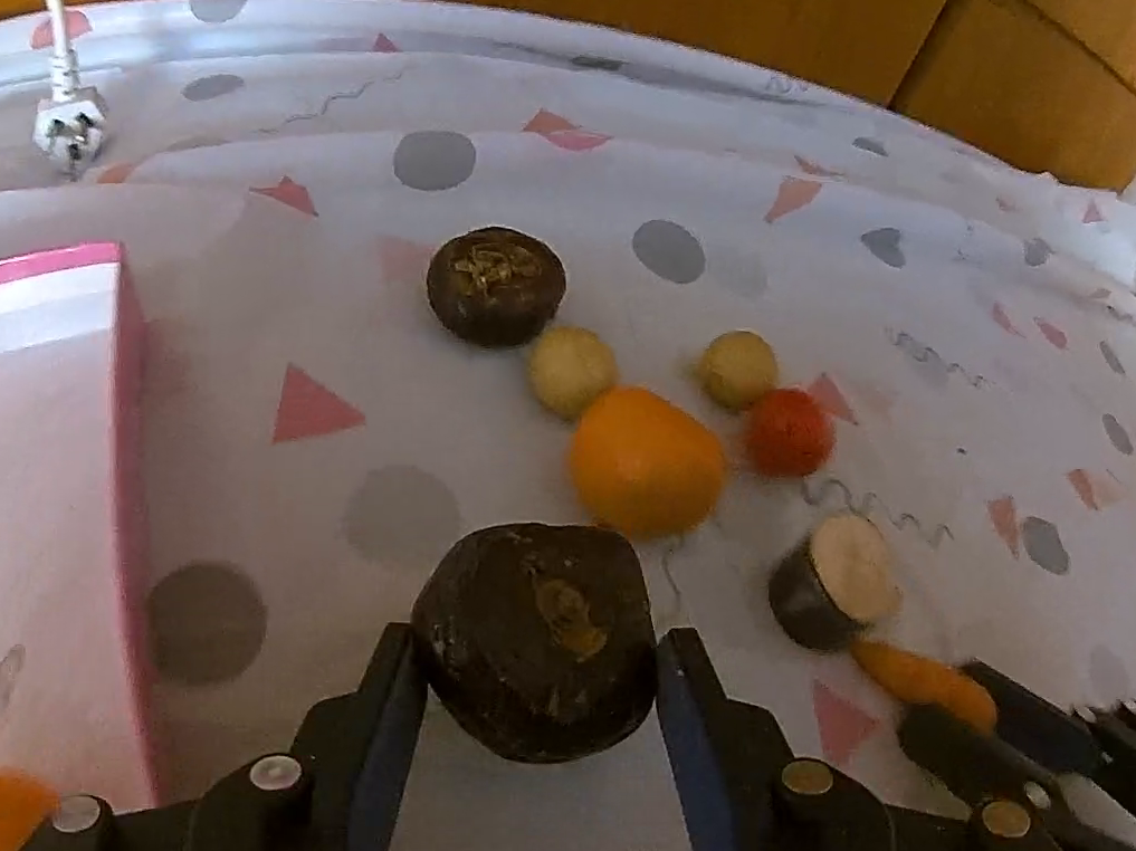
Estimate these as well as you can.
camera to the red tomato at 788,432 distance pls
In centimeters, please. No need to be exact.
20cm
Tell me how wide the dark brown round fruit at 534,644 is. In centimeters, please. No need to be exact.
4cm
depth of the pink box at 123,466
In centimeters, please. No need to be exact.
13cm
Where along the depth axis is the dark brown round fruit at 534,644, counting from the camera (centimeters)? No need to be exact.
11cm
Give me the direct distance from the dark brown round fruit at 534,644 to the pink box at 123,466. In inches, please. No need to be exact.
4in
